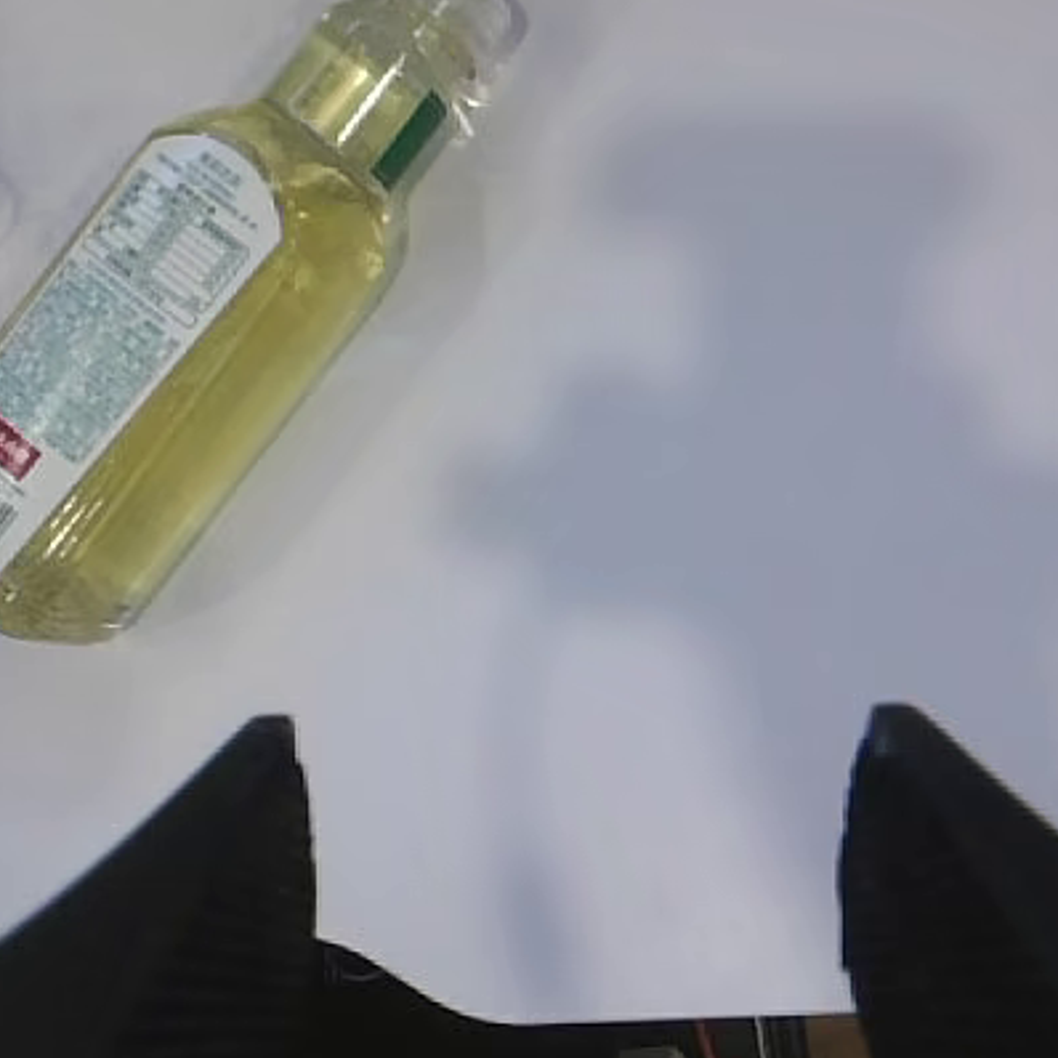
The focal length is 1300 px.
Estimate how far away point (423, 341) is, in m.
0.370
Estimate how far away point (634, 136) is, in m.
0.368
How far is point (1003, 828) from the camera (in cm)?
9.4
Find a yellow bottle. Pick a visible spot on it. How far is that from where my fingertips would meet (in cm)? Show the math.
Where the fingertips would meet: at (569, 747), depth ~ 12.1 cm
Yellow bottle: at (107, 423), depth ~ 31.4 cm
Ahead = object depth - fingertip depth = 31.4 - 12.1 = 19.3 cm
Right of the fingertips ~ -11.2 cm
Down from the fingertips ~ -3.7 cm
Total distance = sqrt(ahead**2 + right**2 + down**2) = sqrt(19.3**2 + (-11.2)**2 + (-3.7)**2) = 22.6 cm
